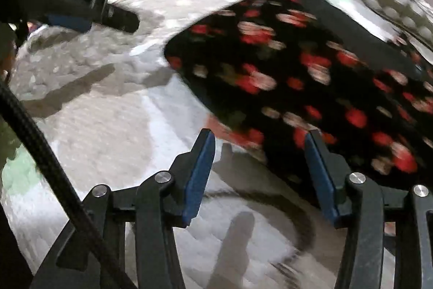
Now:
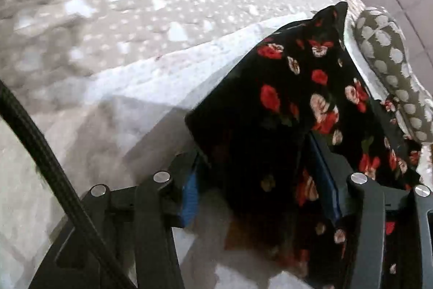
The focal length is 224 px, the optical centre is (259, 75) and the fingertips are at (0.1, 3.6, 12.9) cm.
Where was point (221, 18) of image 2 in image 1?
[202, 10]
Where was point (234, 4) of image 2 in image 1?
[212, 0]
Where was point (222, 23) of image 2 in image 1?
[204, 12]
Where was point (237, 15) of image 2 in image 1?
[216, 5]
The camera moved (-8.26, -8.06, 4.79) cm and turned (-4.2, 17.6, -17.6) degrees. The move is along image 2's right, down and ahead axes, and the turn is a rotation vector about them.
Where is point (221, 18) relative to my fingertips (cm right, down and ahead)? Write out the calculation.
Match in image 1: (202, 10)
Lens distortion: small
With the camera's turn undone = (202, 10) rotated by (4.2, -17.6, 17.6) degrees = (148, -46)
Disparity in x = 148 - 221 = -73 px
Pixels from centre = 148 - 259 = -111 px
Depth = (focal length · move right - pixels from centre · move ahead) / disparity = (224 · (-8.26) - (-111) · 4.79) / (-73) = (-1850.24 - (-531.69)) / (-73) = -1318.55 / (-73) = 18.1 cm
Right of the camera ≈ -3.2 cm
Down from the camera ≈ -4.7 cm
From the fingertips = (right, down, depth) - fingertips = (-3.2, -4.7, 18.1) - (0.1, 3.6, 12.9) = (-3.3, -8.3, 5.2) cm
Is that point where the fingertips would close? no
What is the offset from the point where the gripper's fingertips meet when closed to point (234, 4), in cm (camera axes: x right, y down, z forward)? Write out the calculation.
Match in image 1: (212, 0)
Lens distortion: small
With the camera's turn undone = (212, 0) rotated by (4.2, -17.6, 17.6) degrees = (164, -51)
Disparity in x = 164 - 234 = -70 px
Pixels from centre = 164 - 259 = -95 px
Depth = (focal length · move right - pixels from centre · move ahead) / disparity = (224 · (-8.26) - (-95) · 4.79) / (-70) = (-1850.24 - (-455.05)) / (-70) = -1395.19 / (-70) = 19.9 cm
Right of the camera ≈ -2.4 cm
Down from the camera ≈ -6.6 cm
From the fingertips = (right, down, depth) - fingertips = (-2.4, -6.6, 19.9) - (0.1, 3.6, 12.9) = (-2.5, -10.2, 7.0) cm
Is that point where the fingertips would close? no
